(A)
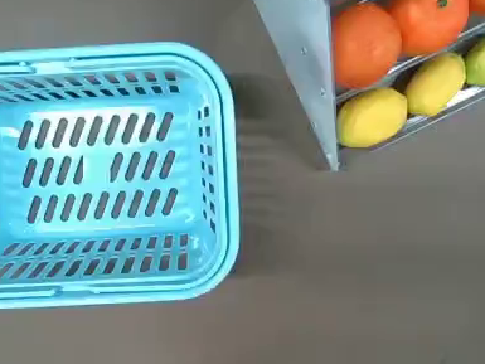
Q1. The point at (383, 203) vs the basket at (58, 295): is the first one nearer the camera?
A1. no

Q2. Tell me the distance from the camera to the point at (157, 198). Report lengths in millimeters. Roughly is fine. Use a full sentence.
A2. The distance between the lens and the point at (157, 198) is 616 mm.

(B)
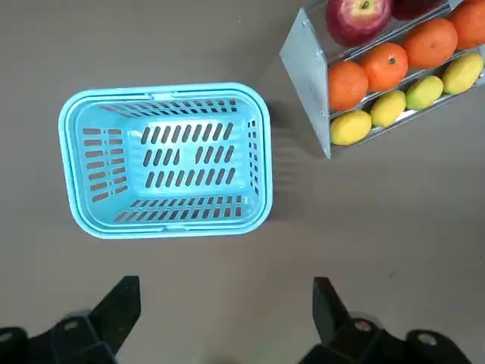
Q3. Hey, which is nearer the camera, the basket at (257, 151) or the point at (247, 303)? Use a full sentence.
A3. Of the two, the basket at (257, 151) and the point at (247, 303), the one nearest the camera is the basket at (257, 151).

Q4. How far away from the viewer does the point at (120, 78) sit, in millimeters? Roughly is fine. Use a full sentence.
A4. From the viewpoint of this photo, the point at (120, 78) is 601 mm away.

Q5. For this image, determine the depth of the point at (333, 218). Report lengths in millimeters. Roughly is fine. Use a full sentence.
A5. The point at (333, 218) is at a depth of 647 mm.

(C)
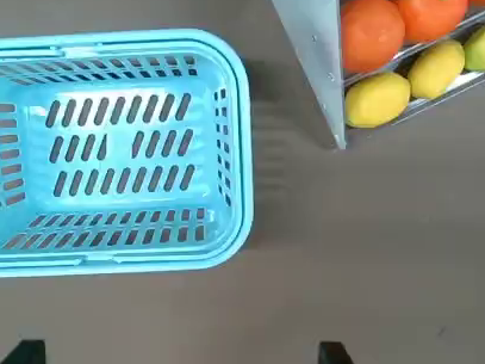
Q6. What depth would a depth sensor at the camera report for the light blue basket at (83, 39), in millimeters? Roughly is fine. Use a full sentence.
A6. The distance between the lens and the light blue basket at (83, 39) is 429 mm.

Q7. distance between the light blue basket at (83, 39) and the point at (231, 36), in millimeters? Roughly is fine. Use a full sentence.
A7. distance from the light blue basket at (83, 39) to the point at (231, 36) is roughly 230 mm

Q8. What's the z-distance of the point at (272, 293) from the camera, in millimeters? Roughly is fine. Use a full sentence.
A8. The depth at the point at (272, 293) is 658 mm.

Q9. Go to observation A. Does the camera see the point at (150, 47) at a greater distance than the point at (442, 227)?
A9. no

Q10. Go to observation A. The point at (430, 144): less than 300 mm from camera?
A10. no

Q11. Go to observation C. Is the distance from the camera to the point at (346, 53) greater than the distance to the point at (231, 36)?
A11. no

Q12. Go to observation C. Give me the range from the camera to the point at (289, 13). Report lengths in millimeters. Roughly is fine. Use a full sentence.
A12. From the look of it, the point at (289, 13) is 562 mm from the camera.

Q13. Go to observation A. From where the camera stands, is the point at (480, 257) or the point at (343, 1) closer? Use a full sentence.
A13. Looking at the point at (480, 257) and the point at (343, 1), what sits nearer the lens is the point at (343, 1).

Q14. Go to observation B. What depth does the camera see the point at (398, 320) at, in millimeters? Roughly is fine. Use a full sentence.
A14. The point at (398, 320) lies at roughly 686 mm from the camera.

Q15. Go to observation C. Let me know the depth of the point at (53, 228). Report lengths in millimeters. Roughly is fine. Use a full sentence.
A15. Relative to the camera, the point at (53, 228) sits at a depth of 547 mm.

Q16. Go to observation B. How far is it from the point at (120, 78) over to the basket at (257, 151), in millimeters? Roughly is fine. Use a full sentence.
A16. The segment joining the point at (120, 78) and the basket at (257, 151) has a length of 341 mm.

